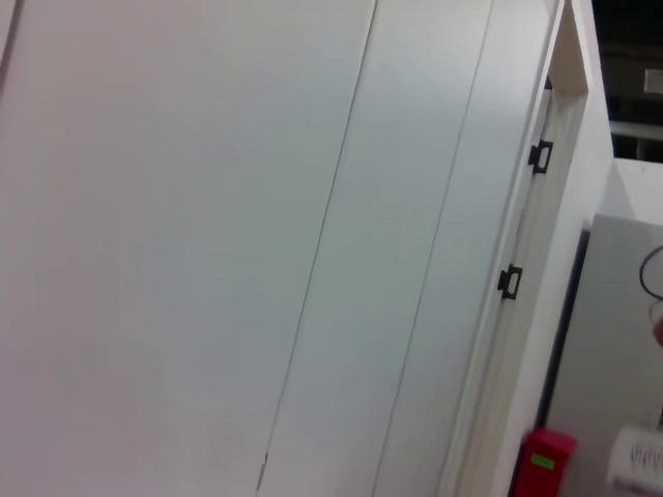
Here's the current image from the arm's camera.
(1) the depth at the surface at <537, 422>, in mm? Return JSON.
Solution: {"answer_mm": 3343}
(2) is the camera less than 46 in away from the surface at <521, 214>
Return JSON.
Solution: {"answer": false}
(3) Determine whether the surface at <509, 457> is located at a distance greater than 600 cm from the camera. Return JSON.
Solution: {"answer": false}
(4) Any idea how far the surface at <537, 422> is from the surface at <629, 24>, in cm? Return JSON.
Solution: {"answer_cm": 380.7}
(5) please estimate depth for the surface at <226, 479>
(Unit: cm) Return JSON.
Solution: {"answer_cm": 60.4}
